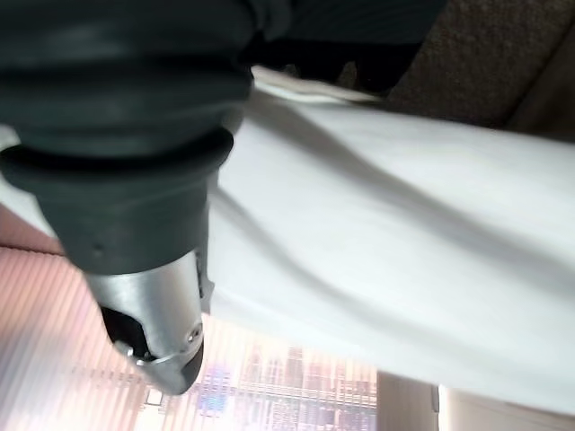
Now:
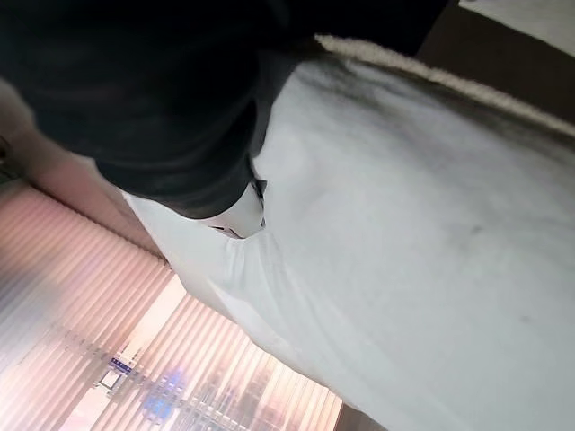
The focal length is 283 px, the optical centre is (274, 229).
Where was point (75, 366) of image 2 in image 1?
[116, 399]
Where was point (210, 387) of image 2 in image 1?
[254, 366]
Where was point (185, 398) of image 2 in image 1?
[234, 385]
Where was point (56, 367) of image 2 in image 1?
[96, 408]
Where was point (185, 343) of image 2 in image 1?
[213, 336]
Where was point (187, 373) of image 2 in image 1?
[227, 363]
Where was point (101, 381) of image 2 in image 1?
[147, 401]
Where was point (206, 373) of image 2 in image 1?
[245, 356]
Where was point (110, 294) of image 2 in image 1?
hidden
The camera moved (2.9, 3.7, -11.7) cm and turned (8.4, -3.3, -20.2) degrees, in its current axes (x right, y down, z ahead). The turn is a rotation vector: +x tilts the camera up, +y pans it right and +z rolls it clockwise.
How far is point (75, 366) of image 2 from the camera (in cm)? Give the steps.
In image 1: (116, 399)
Lens distortion: small
Without the rotation = (116, 399) rotated by (-8.4, 3.3, 20.2) degrees = (66, 384)
Parallax in y = 384 - 366 = 18 px
Pixels from centre = 384 - 229 = 155 px
Depth = (focal length * move down - pixels from centre * move ahead) / parallax = (283 * 3.7 - 155 * (-11.7)) / 18 = (1047.1 - (-1813.5)) / 18 = 2860.6 / 18 = 158.9 cm
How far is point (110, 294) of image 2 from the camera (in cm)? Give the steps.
In image 1: hidden, so can't triangulate
Depth by eye: about 175.0 cm
